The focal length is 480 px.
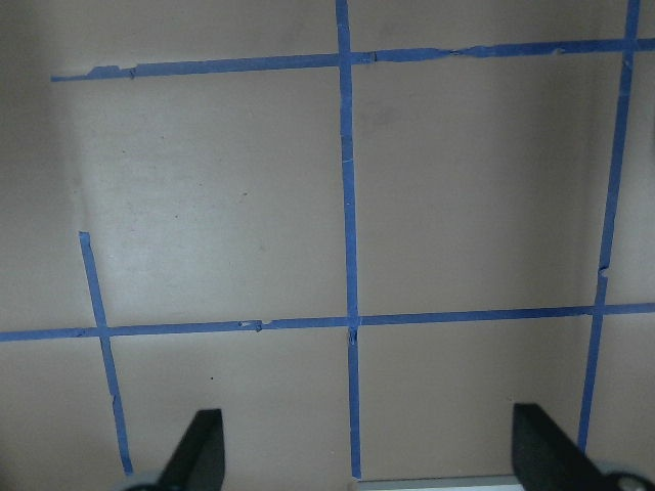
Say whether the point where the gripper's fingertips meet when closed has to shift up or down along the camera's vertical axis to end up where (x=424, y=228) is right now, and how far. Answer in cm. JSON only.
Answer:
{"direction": "up", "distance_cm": 7.3}

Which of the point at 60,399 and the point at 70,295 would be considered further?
the point at 60,399

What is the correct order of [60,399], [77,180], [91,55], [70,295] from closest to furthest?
[91,55] < [77,180] < [70,295] < [60,399]

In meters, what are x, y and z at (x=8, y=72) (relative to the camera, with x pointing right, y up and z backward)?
(-0.272, 0.147, -0.400)

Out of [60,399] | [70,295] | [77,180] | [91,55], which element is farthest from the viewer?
[60,399]

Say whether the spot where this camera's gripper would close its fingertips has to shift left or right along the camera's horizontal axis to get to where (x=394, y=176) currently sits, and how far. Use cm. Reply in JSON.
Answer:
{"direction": "right", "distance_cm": 4.6}

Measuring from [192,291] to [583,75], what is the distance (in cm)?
39.7

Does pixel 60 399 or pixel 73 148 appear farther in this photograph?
pixel 60 399

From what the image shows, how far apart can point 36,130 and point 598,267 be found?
1.721 feet

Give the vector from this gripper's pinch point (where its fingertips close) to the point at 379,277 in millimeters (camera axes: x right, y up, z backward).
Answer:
(35, 27, -291)

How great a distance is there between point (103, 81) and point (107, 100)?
0.63 inches

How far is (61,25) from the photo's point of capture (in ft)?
1.280

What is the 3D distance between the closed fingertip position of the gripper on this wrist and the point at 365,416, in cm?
35.6

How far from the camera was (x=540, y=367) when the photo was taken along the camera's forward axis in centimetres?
47.8

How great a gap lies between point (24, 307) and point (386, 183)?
0.367 metres

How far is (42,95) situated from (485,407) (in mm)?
510

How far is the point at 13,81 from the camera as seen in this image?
0.402m

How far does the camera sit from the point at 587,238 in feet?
1.446

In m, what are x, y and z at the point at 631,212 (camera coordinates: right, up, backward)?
(0.276, 0.030, -0.434)

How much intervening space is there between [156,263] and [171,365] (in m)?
0.108

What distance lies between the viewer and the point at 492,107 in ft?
1.339

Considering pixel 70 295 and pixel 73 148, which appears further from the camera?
pixel 70 295

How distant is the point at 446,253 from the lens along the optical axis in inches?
17.50

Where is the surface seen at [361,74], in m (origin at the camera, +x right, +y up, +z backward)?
(0.027, 0.144, -0.401)

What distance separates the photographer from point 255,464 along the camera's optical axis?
20.11 inches

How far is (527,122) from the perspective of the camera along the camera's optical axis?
41.1 cm

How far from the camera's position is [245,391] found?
1.593ft
